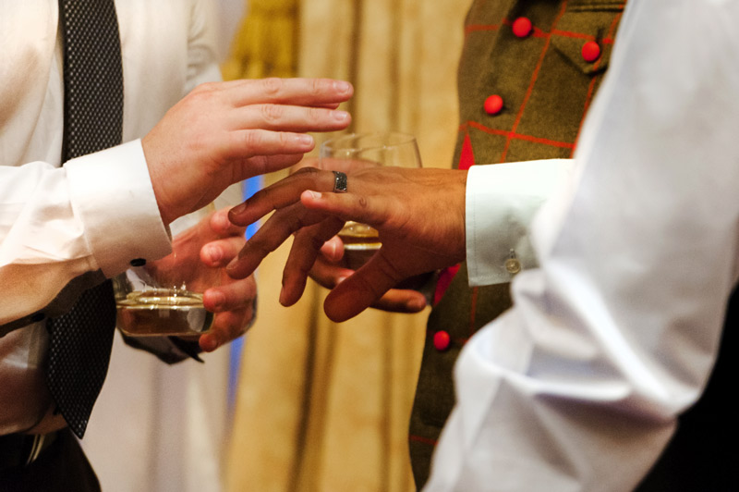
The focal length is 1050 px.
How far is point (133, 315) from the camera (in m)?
0.777
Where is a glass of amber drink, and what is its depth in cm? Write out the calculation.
Pixel: (367, 157)
Opposite edges: (350, 268), (376, 133)
Size in the image = √((376 - 350)² + (268 - 133)²) = 137 px
Real size ≈ 11.3 cm
Distance = focal length · real size / size in the image = 1050 · 11.3 / 137 = 86.6 cm
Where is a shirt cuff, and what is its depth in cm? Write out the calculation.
Pixel: (117, 207)
Opposite edges: (100, 152), (133, 259)
Size in the image = √((133 - 100)² + (259 - 152)²) = 112 px
Real size ≈ 7.9 cm
Distance = focal length · real size / size in the image = 1050 · 7.9 / 112 = 74.1 cm
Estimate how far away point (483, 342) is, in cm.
55.5
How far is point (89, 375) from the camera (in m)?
0.860
